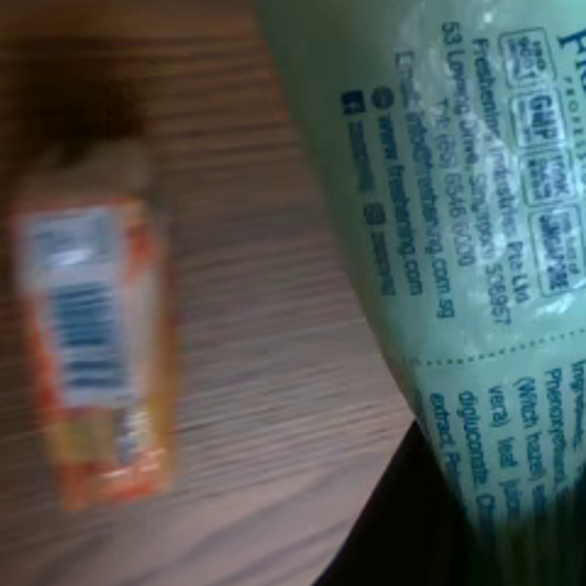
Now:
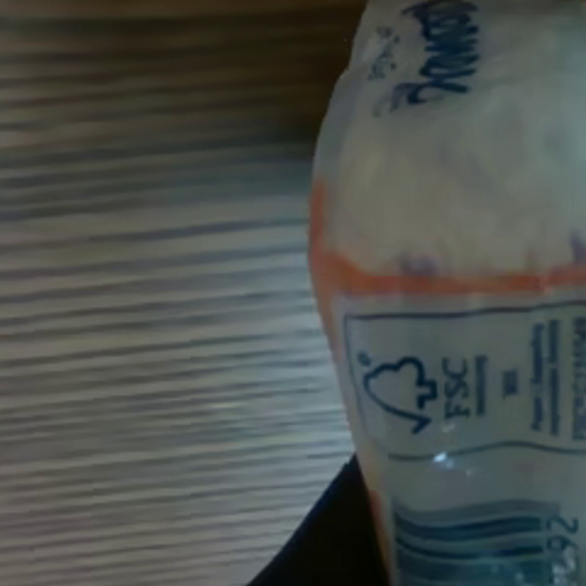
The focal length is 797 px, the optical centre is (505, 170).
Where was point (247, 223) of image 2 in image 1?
[242, 258]
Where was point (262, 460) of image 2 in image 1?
[240, 397]
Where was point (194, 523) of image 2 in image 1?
[198, 447]
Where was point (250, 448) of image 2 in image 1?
[234, 390]
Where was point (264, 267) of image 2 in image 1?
[249, 281]
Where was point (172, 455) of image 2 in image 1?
[191, 399]
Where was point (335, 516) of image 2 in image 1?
on the gripper
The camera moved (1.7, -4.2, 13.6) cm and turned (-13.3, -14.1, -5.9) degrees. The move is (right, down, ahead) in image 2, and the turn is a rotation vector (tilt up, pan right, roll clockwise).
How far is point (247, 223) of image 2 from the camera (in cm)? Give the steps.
Same point in image 1: (242, 258)
Lens distortion: small
Corrected for the turn = (242, 258) rotated by (13.3, 14.1, 5.9) degrees = (449, 55)
Disparity in x = 449 - 247 = 202 px
Pixels from centre = 449 - 505 = -56 px
Depth = (focal length * move right - pixels from centre * move ahead) / disparity = (797 * 1.7 - (-56) * 13.6) / 202 = (1354.9 - (-761.6)) / 202 = 2116.5 / 202 = 10.5 cm
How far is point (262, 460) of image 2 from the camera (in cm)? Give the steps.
Same point in image 1: (240, 397)
Lens distortion: small
Corrected for the turn = (240, 397) rotated by (13.3, 14.1, 5.9) degrees = (440, 183)
Disparity in y = 183 - 460 = -277 px
Pixels from centre = 183 - 170 = 13 px
Depth = (focal length * move down - pixels from centre * move ahead) / disparity = (797 * (-4.2) - 13 * 13.6) / (-277) = (-3347.4 - 176.8) / (-277) = -3524.2 / (-277) = 12.7 cm
